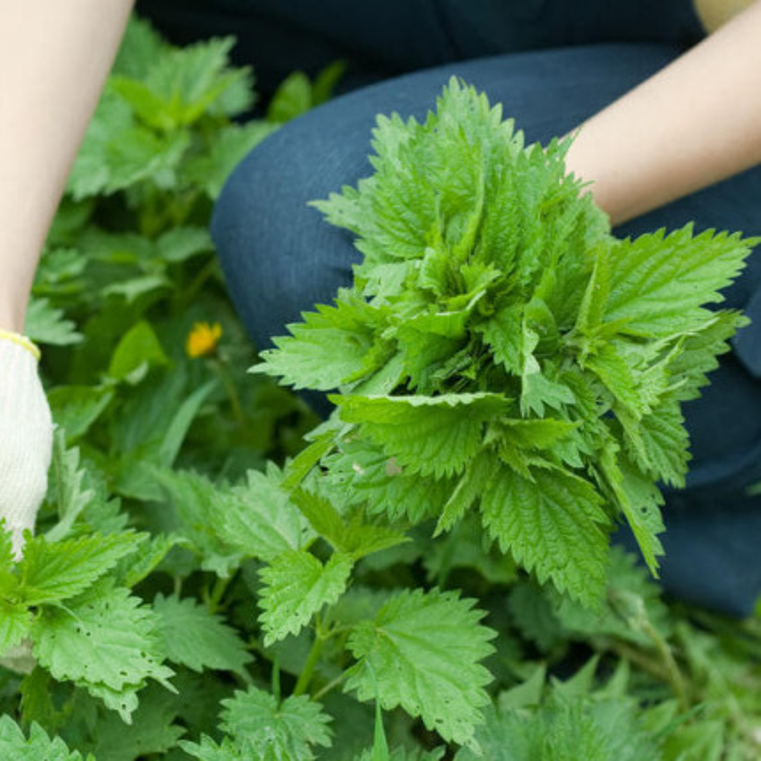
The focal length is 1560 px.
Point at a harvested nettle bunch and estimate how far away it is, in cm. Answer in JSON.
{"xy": [508, 345], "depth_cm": 81.7}
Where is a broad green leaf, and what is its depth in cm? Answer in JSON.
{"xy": [425, 427], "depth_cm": 81.5}
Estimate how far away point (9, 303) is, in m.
0.96
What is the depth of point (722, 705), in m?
1.18
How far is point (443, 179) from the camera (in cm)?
84.7
